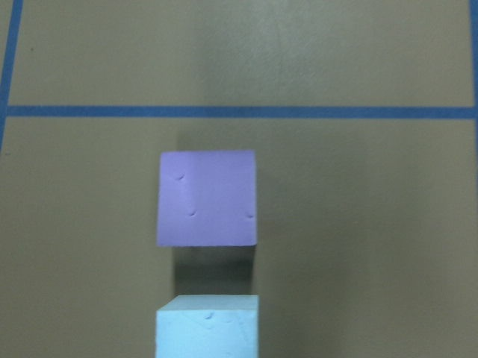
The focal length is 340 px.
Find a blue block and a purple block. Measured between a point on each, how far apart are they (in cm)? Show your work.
Blue block: pixel (198, 326), depth: about 20.7 cm
Purple block: pixel (206, 209), depth: about 21.4 cm
Gap across the image: about 7.0 cm
Depth gap = 21.4 - 20.7 = 0.7 cm
Total distance = sqrt(gap across the image^2 + depth gap^2) = sqrt(7.0^2 + 0.7^2) = 7.0 cm
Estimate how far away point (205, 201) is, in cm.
21.5
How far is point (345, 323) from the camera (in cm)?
25.4
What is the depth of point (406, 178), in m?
0.267
